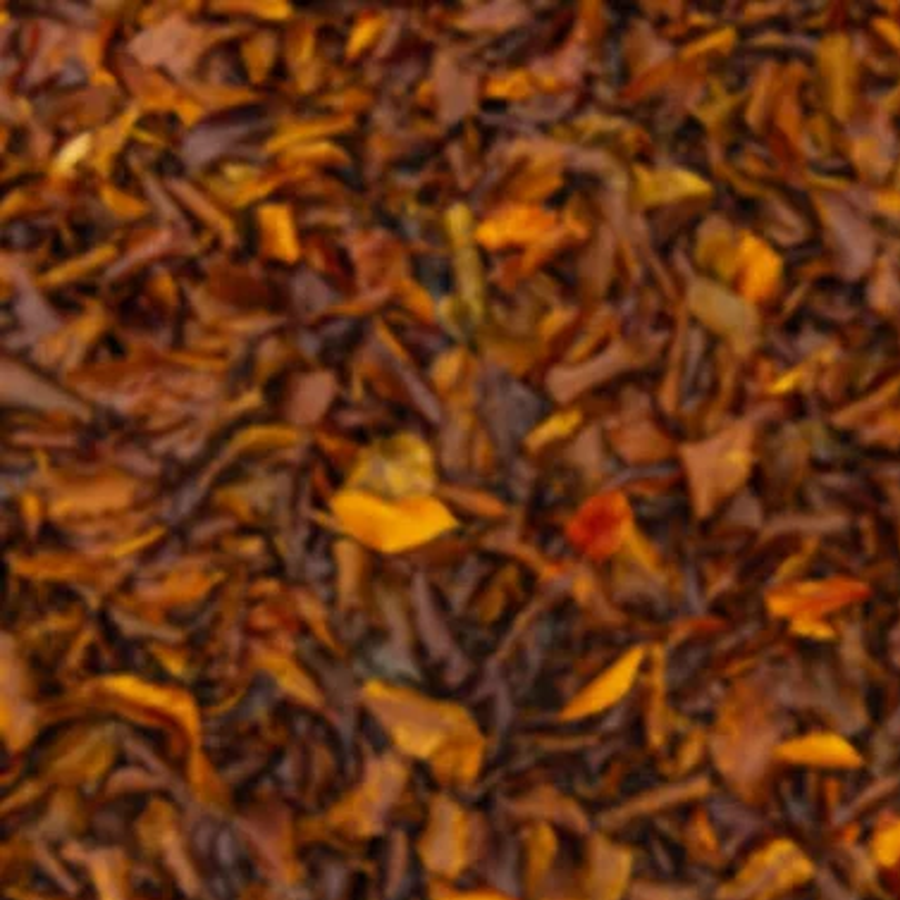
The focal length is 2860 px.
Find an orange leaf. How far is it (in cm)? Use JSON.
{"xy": [428, 729], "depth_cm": 136.2}
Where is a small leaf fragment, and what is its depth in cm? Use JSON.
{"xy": [392, 521], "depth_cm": 137.3}
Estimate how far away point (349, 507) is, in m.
1.37
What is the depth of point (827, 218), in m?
1.41
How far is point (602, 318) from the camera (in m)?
1.40
